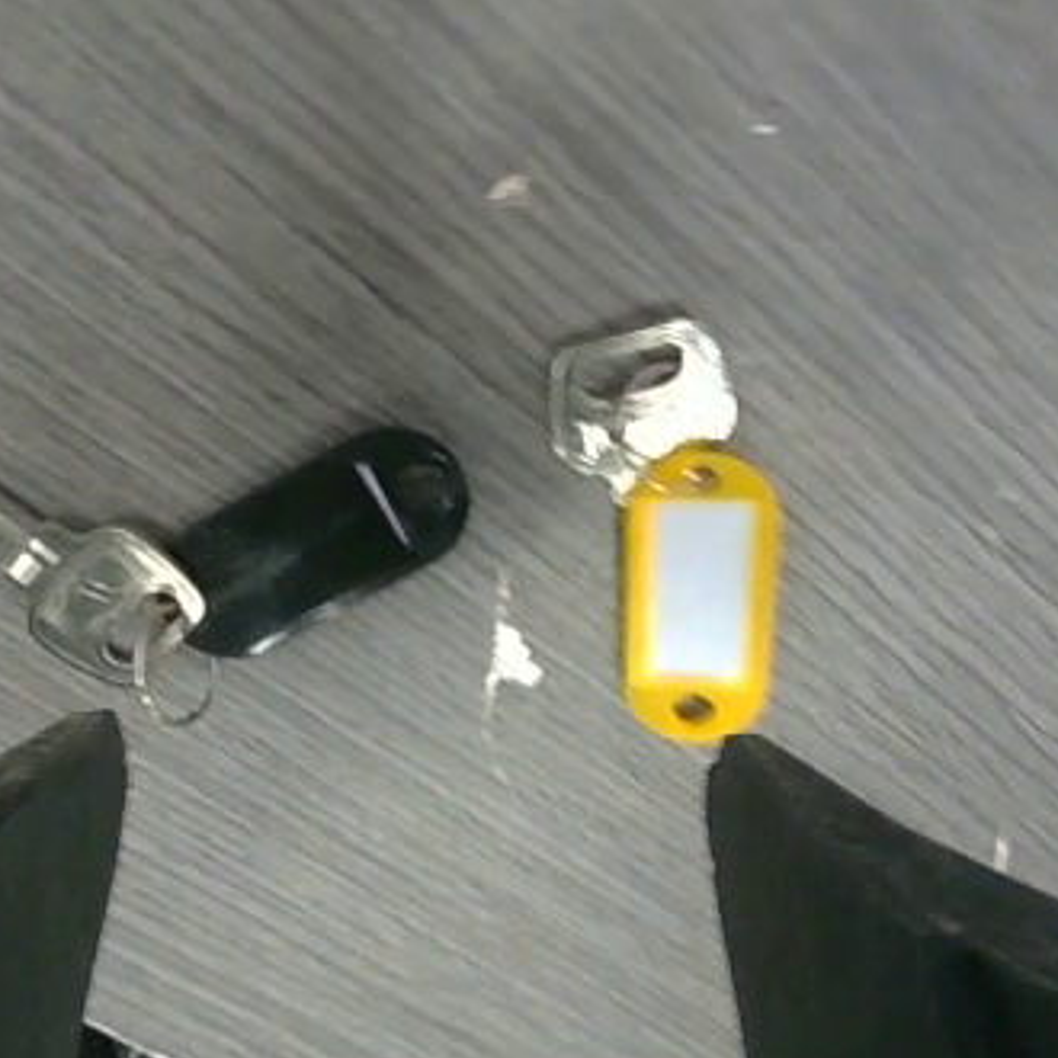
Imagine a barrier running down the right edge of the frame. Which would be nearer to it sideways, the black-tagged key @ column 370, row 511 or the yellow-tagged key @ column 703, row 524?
the yellow-tagged key
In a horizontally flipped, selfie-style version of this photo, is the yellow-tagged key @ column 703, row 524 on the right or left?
left
